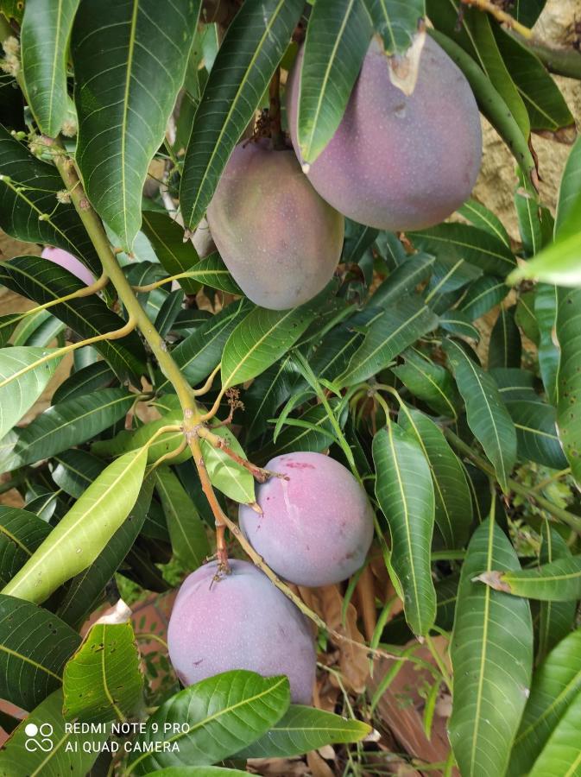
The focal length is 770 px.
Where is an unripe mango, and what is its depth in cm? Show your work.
Position in the image: (399, 144)
Edge pixels: (333, 206), (464, 78)
Span in pixels = sqrt((464 - 333)^2 + (206 - 78)^2) = 183 px
Physical span: about 9.3 cm
Distance = focal length * physical span / span in pixels = 770 * 9.3 / 183 = 39.1 cm
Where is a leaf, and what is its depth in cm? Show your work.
Position in the image: (407, 520)
Edge pixels: (392, 421), (423, 634)
Span in pixels = sqrt((423 - 392)^2 + (634 - 421)^2) = 215 px
Physical span: about 14.9 cm
Distance = focal length * physical span / span in pixels = 770 * 14.9 / 215 = 53.4 cm
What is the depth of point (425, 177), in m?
0.392
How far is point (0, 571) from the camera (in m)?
0.537
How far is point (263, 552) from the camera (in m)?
0.536
